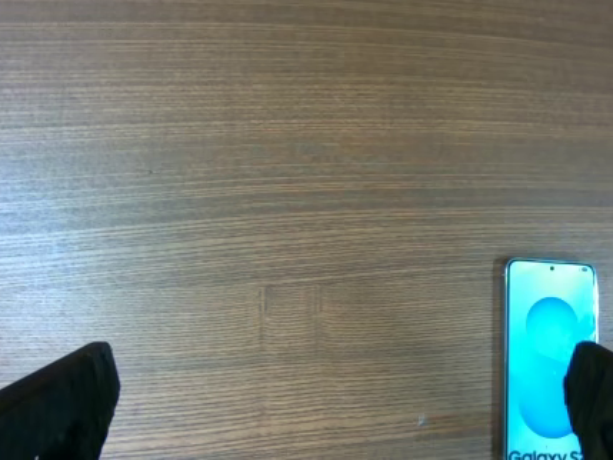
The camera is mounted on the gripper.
Q: In this image, is the phone less than 370 mm from the tips of the fingers?
[A] No [B] Yes
A: [B]
